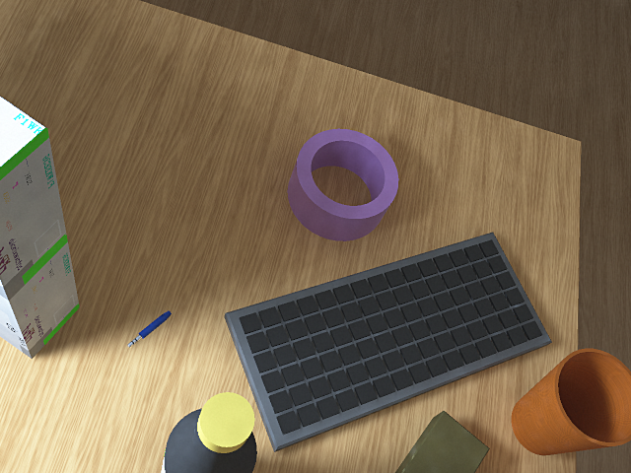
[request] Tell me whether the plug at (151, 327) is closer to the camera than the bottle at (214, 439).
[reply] no
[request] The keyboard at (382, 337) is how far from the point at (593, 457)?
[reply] roughly 115.0 cm
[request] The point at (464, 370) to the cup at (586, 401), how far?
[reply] roughly 11.4 cm
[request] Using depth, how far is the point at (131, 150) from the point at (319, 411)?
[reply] roughly 31.9 cm
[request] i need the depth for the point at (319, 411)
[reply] roughly 63.2 cm
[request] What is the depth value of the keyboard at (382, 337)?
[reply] roughly 67.5 cm
